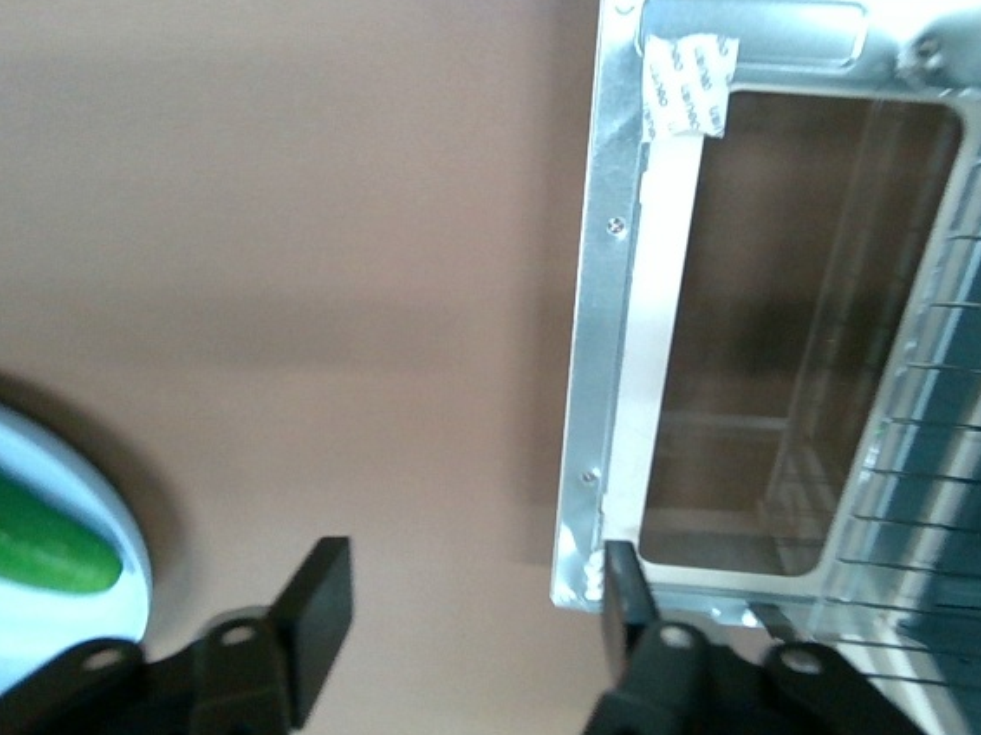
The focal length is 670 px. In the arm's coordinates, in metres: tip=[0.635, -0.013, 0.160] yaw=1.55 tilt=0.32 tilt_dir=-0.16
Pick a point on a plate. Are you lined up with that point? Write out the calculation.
Plate: at (71, 503)
Going straight down, the gripper lands at: (524, 288)
Gap right in the picture ≈ -0.251 m
Gap up in the picture ≈ -0.122 m
Picture right, in the arm's axes = (cos(yaw), sin(yaw)) = (cos(1.55), sin(1.55)) = (0.021, 1.000)
Picture up, in the arm's axes = (-sin(yaw), cos(yaw)) = (-1.000, 0.021)
Move = gap right × picture right + gap up × picture up = -0.251 × (0.021, 1.000) + (-0.122) × (-1.000, 0.021) = (0.117, -0.254) m
New position = tip + move = (0.635, -0.013) + (0.117, -0.254) = (0.752, -0.267) m
Distance to move = √(0.117² + (-0.254)²) = 0.280 m
Lined up (within 0.02 m)? 0.280 ≥ 0.02, so no
